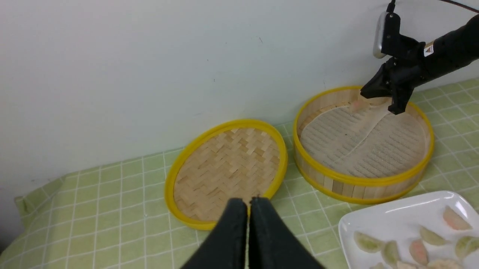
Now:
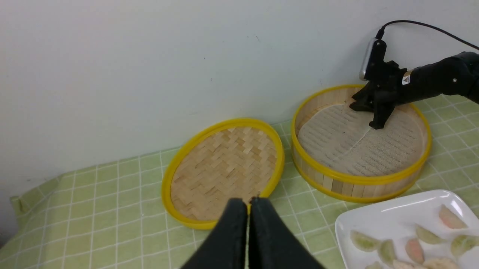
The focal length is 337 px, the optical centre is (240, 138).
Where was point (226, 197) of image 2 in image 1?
[228, 197]
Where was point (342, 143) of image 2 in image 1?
[345, 144]
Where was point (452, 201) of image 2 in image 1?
[457, 203]
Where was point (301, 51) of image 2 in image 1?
[304, 52]
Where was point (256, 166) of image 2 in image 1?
[259, 167]
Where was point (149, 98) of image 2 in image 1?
[153, 99]
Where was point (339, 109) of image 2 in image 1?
[343, 110]
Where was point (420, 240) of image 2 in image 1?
[424, 242]
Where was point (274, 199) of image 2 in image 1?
[278, 200]
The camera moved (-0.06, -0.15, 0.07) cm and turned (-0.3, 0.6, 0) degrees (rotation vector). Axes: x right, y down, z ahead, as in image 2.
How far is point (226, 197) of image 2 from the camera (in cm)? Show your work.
Match in image 1: (228, 197)
Lens distortion: small
Without the rotation = (228, 197) rotated by (0.3, -0.6, 0) degrees = (224, 195)
Shift in x = 224 - 226 = -2 px, too small to triangulate
Depth ~ 63.3 cm
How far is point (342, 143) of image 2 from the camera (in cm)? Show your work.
Match in image 1: (345, 144)
Lens distortion: small
Without the rotation = (345, 144) rotated by (0.3, -0.6, 0) degrees = (341, 142)
Shift in x = 341 - 342 = -1 px, too small to triangulate
Depth ~ 67.1 cm
